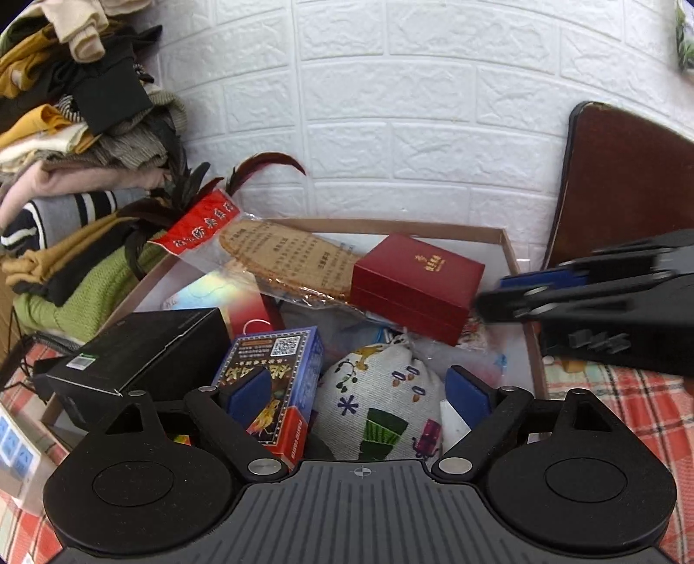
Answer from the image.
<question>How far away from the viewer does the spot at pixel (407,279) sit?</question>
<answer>207 mm.</answer>
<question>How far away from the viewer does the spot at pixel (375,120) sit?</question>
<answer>331 mm.</answer>
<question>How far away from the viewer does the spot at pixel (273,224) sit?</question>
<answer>280 mm.</answer>
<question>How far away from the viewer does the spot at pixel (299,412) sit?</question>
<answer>148 mm.</answer>
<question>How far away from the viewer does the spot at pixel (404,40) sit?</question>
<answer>266 mm.</answer>
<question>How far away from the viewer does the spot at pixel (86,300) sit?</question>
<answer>241 mm.</answer>
